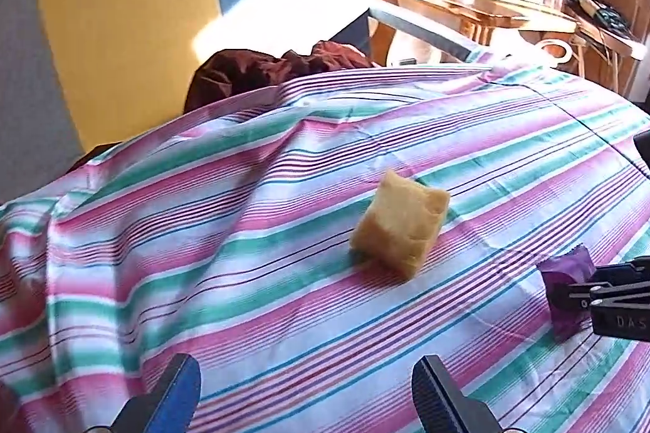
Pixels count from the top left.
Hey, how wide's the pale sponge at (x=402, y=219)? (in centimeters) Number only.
5.5
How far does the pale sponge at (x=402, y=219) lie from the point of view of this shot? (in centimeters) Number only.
27.4
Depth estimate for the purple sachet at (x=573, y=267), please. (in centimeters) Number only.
22.6
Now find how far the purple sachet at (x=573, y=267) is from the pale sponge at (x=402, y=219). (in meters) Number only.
0.134
